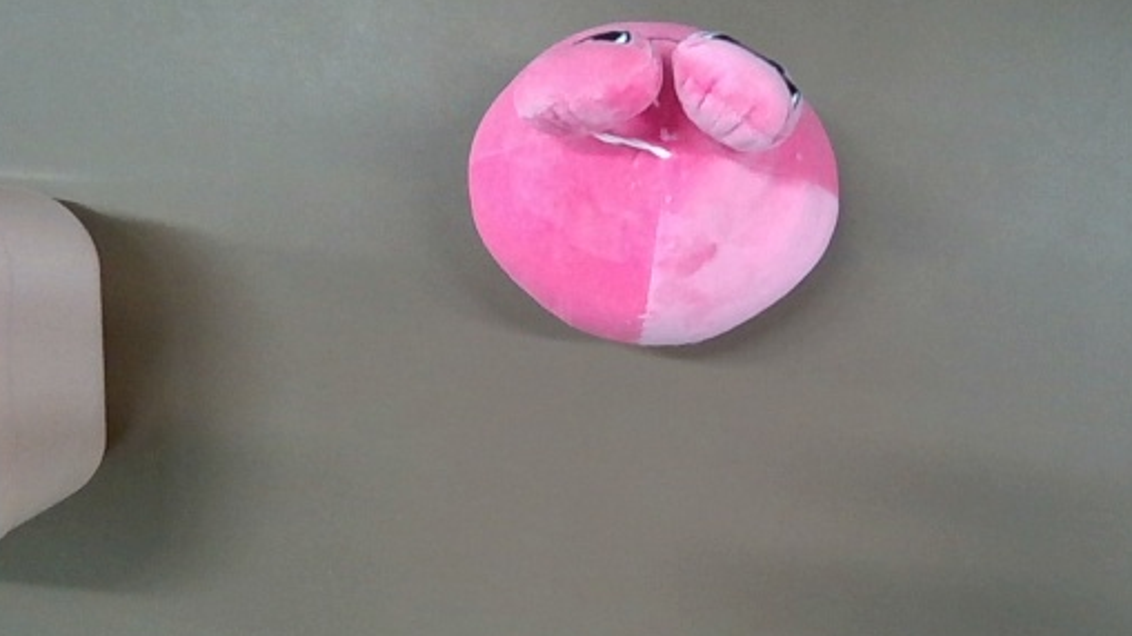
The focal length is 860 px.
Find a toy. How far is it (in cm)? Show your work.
Location: (652, 183)
Edge pixels: (533, 60), (775, 302)
Apparent size = √((775 - 533)² + (302 - 60)²) = 342 px
Real size ≈ 16.5 cm
Depth = focal length · real size / apparent size = 860 · 16.5 / 342 = 41.5 cm
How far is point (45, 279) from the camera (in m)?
0.469
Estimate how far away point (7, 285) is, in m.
0.433
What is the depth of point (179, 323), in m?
0.542
